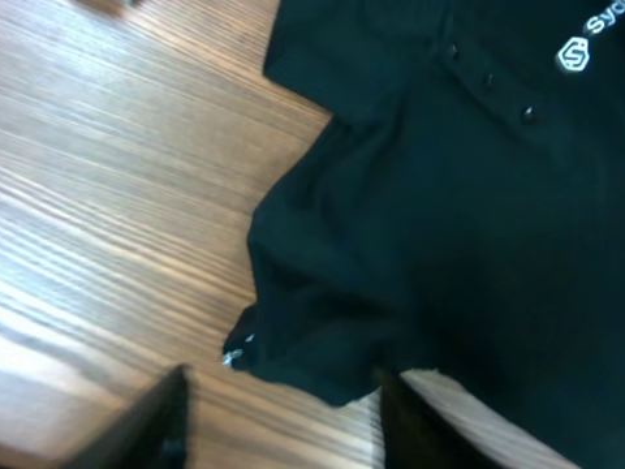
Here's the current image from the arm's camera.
depth from camera for the spot at <399, 344>
(in inches) Just the number.
Answer: 13.4
how far away is the spot at <547, 50> from the camera in this shot
(in inches) Just the number.
Answer: 12.2
Estimate how far from the lens the spot at <185, 149> is. (in inches) Just the number.
Answer: 11.6
Compute the depth of the spot at <4, 429> in camera coordinates. (in inches) Just the number.
Answer: 12.6
Is the spot at <560, 59> nearer than 20 inches to the camera or not?
Answer: yes
